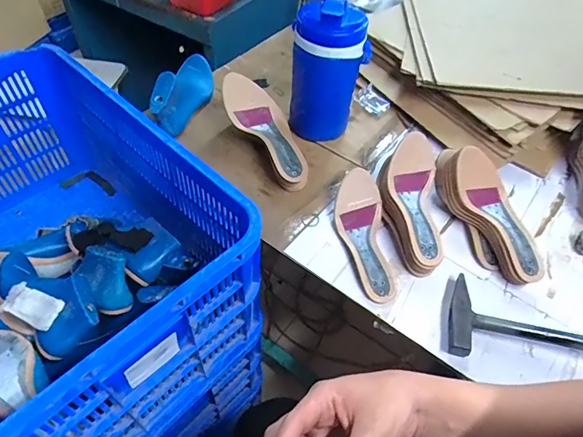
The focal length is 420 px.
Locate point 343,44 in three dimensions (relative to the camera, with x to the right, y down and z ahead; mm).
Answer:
(86, -291, 708)

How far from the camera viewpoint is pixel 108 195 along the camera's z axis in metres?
0.967

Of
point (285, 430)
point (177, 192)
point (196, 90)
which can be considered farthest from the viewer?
point (196, 90)

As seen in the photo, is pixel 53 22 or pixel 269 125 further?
pixel 53 22

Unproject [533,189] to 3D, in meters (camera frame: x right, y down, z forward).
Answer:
(0.476, -0.056, 0.832)

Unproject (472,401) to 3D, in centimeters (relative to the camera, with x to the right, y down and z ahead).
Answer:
(16.5, 16.7, 38.5)

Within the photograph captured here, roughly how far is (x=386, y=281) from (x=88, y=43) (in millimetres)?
1380

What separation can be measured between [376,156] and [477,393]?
51.9 cm

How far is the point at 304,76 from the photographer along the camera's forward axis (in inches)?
30.43

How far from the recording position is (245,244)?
0.524 m

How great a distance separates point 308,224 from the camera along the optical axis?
0.720 meters

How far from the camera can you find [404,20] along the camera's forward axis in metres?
1.082

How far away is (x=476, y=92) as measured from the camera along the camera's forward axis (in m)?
0.831

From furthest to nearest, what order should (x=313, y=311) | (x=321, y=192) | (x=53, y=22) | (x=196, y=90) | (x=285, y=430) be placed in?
(x=53, y=22), (x=313, y=311), (x=196, y=90), (x=321, y=192), (x=285, y=430)

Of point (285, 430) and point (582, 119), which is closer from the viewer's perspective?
point (285, 430)

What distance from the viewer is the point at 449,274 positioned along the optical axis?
684 millimetres

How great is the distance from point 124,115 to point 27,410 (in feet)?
1.517

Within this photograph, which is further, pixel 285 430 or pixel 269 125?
pixel 269 125

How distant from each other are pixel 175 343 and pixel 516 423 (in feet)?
1.292

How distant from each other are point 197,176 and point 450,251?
424mm

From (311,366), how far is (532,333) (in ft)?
3.056

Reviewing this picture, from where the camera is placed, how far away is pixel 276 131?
2.621 ft

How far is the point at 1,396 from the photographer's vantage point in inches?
22.07
